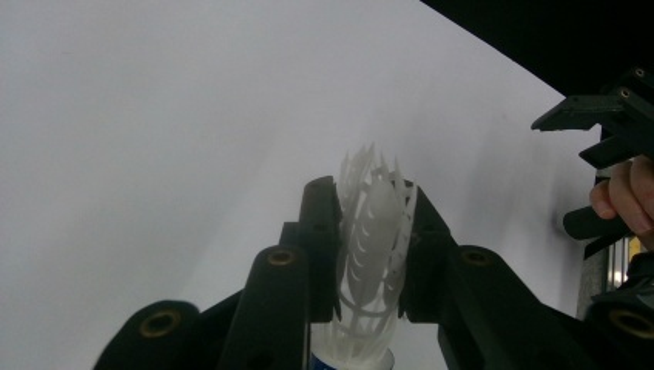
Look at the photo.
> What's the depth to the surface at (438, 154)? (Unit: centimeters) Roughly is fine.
~29 centimeters.
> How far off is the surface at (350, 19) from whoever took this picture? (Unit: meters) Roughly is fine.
~0.32 meters.
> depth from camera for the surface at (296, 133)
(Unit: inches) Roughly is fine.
~10 inches.
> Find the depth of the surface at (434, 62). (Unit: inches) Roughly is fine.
~13 inches.
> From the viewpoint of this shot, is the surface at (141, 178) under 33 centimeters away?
Yes.
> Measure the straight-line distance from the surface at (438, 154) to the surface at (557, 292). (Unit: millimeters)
~144 millimeters.
